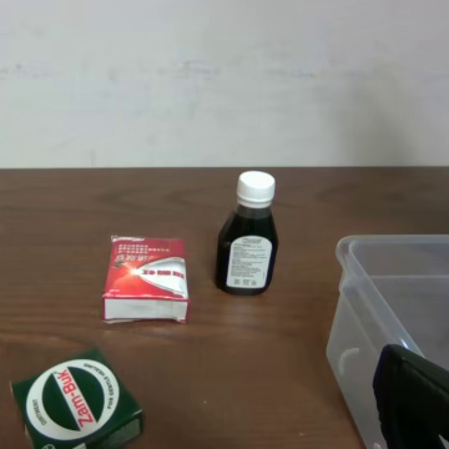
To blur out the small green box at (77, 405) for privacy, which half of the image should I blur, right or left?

left

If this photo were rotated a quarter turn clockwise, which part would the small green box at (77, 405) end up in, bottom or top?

top

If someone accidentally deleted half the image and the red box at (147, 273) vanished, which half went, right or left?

left

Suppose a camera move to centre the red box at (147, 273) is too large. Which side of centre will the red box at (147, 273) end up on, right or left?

right

